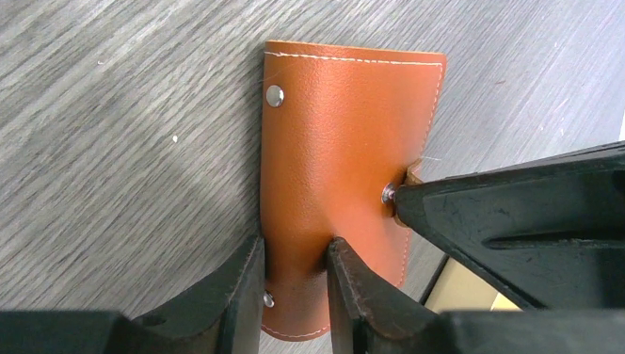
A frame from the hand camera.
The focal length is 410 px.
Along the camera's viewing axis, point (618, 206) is 114 millimetres out.
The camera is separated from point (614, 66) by 488 millimetres.
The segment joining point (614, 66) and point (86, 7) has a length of 571 millimetres.
